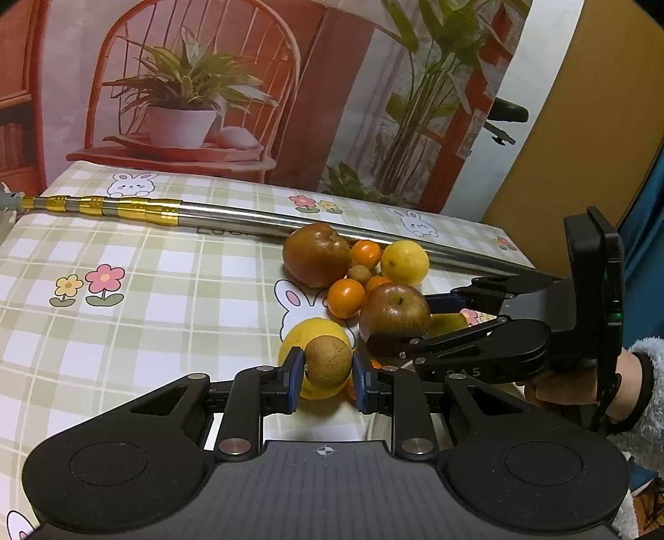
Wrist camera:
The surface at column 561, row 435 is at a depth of 5 centimetres.
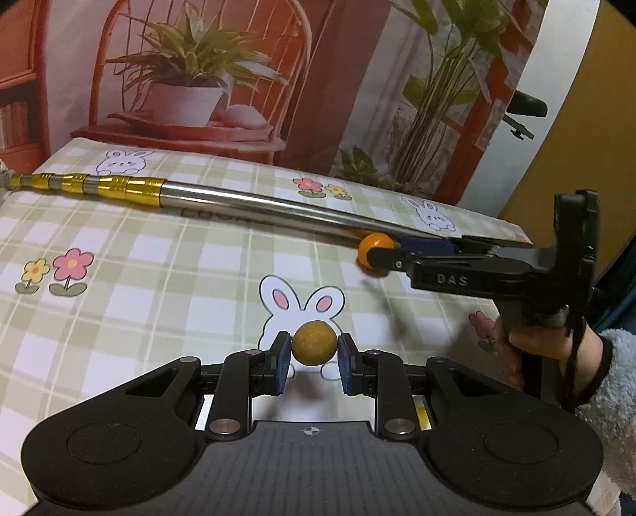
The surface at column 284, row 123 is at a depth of 51 centimetres.
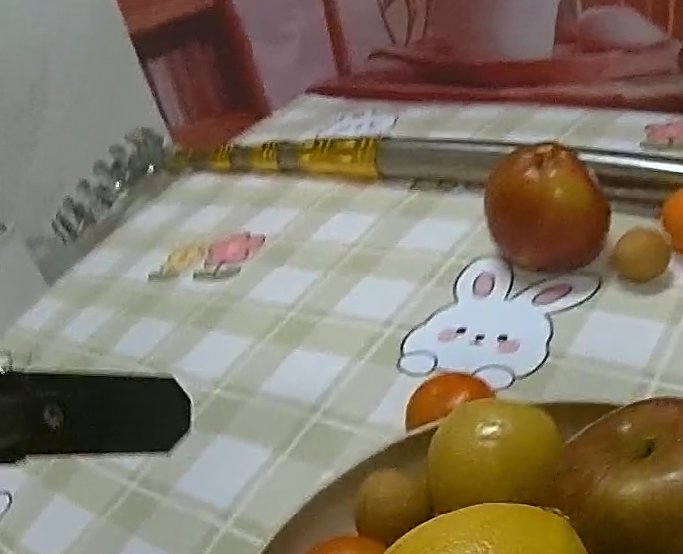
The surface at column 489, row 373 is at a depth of 32 centimetres.
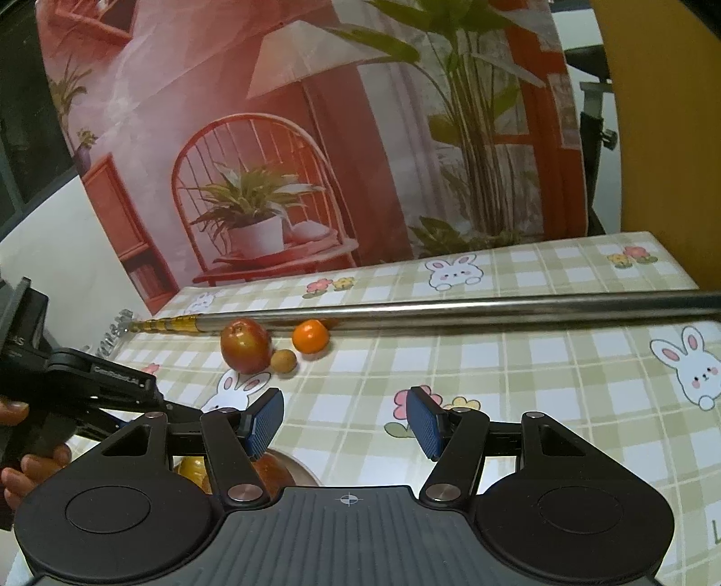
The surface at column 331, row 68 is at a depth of 50 centimetres.
